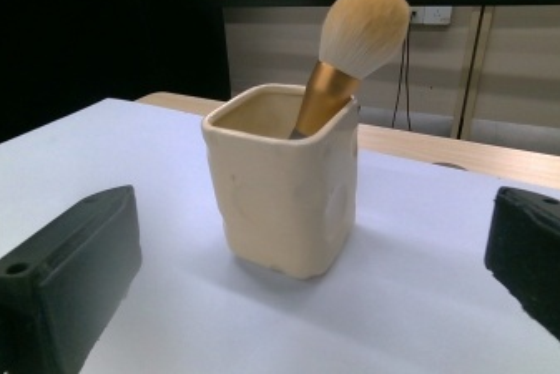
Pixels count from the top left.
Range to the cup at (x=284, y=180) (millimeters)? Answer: 197 mm
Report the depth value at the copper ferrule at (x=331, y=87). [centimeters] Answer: 21.6 cm
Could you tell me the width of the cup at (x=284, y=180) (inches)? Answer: 3.7 in
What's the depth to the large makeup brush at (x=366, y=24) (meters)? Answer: 0.195 m
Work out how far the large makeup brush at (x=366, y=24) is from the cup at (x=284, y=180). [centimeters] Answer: 9.6 cm
